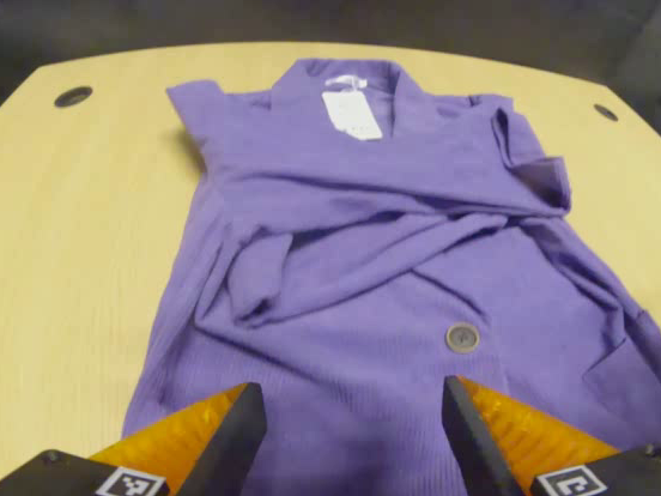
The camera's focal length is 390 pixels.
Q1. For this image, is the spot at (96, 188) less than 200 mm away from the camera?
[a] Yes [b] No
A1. b

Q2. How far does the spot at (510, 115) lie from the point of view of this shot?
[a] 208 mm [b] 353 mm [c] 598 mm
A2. b

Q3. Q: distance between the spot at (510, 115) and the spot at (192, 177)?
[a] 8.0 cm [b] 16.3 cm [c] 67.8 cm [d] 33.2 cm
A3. d

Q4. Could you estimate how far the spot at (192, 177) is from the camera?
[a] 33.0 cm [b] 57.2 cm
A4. a

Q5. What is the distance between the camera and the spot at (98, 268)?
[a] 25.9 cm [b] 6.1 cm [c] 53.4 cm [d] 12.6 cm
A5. a

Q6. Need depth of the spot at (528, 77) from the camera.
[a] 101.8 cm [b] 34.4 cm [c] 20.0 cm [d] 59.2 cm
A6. d

